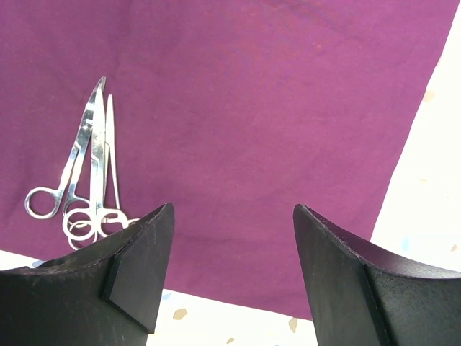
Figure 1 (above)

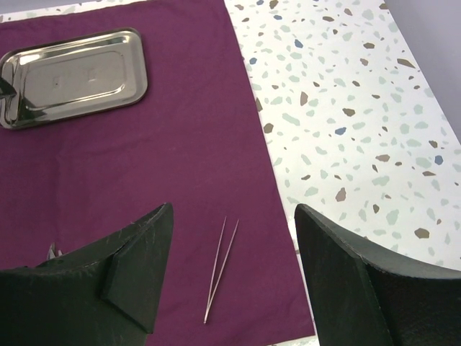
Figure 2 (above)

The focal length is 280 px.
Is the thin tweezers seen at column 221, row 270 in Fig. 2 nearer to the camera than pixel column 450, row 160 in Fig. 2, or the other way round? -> The thin tweezers seen at column 221, row 270 in Fig. 2.
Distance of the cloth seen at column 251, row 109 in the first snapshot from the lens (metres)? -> 0.273 m.
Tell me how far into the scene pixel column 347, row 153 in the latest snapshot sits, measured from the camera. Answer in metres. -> 0.414 m.
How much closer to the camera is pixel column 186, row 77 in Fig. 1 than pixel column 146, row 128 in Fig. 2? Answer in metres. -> 0.176 m.
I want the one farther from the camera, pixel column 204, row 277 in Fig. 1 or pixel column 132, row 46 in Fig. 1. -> Pixel column 204, row 277 in Fig. 1.
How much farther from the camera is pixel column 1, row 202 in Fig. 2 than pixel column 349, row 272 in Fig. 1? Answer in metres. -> 0.316 m.
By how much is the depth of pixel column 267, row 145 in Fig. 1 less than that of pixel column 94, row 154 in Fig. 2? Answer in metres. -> 0.137 m.
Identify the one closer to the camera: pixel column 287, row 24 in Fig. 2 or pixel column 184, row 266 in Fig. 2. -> Pixel column 184, row 266 in Fig. 2.
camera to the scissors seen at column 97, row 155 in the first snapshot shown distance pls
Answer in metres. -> 0.247 m.
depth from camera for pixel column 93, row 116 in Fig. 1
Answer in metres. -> 0.244 m.
